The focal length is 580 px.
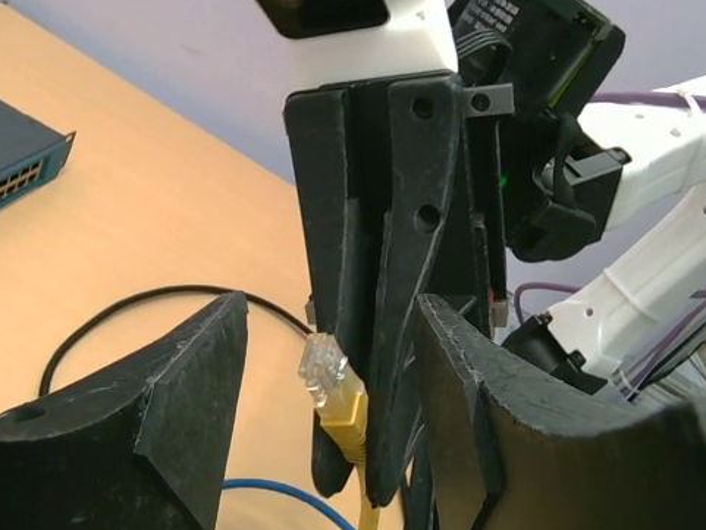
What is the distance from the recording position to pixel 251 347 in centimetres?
51.8

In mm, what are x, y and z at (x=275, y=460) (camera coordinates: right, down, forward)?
(-59, 147, 440)

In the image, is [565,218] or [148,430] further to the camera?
[565,218]

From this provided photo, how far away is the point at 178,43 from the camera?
755 millimetres

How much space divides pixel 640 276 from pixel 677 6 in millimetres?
352

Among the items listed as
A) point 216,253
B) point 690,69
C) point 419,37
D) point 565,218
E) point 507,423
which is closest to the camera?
point 507,423

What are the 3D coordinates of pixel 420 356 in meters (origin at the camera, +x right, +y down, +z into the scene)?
(0.016, 0.021, 0.134)

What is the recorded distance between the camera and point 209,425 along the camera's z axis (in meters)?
0.11

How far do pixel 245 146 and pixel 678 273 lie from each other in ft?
1.87

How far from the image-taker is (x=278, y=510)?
411 mm

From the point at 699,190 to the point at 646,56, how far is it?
0.28m

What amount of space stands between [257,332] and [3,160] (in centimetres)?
25.6

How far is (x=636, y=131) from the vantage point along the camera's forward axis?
0.32m

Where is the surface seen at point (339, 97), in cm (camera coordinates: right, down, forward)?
(-0.4, -5.2, 17.6)

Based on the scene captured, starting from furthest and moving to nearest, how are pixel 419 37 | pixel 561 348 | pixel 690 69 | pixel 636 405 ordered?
pixel 636 405
pixel 690 69
pixel 561 348
pixel 419 37

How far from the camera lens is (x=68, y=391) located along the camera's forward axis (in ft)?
0.28

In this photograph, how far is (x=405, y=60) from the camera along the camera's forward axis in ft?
0.58

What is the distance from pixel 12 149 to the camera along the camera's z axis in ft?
1.55

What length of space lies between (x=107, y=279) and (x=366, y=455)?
39.4 centimetres

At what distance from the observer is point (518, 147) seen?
267mm

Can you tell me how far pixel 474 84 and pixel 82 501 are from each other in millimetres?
213

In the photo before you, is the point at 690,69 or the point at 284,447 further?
the point at 690,69

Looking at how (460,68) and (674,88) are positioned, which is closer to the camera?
(460,68)
